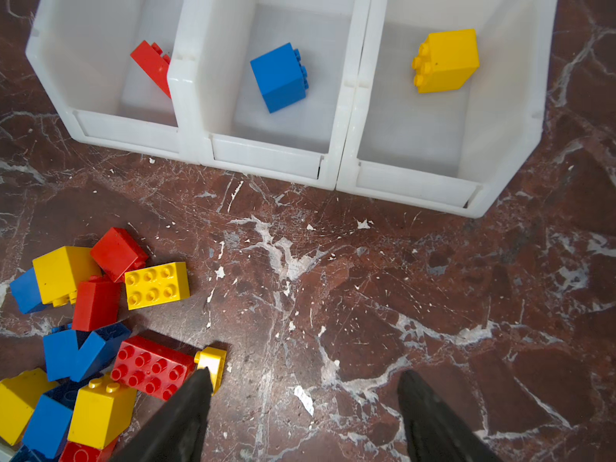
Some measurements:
Switching this landscape shot to portrait by rotating it 90 degrees to the left, is the blue brick @ (x=281, y=76) above or below the small yellow brick @ (x=106, y=400)? Answer: above
If objects are stored in an array ordered by image column, with index 0 at the left, which gets index 0: the small yellow brick @ (x=106, y=400) or the blue brick @ (x=281, y=76)? Answer: the small yellow brick
